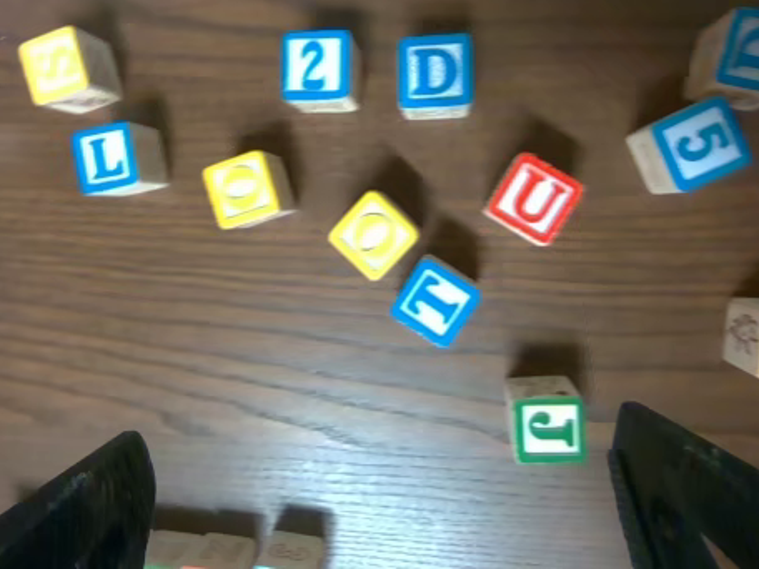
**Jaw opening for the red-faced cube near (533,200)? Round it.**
3 cm

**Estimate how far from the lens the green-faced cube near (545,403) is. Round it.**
24 cm

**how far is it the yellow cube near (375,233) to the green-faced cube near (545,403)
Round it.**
11 cm

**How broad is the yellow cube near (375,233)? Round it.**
3 cm

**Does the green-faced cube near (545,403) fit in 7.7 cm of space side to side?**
yep

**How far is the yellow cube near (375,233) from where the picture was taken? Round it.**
24 cm

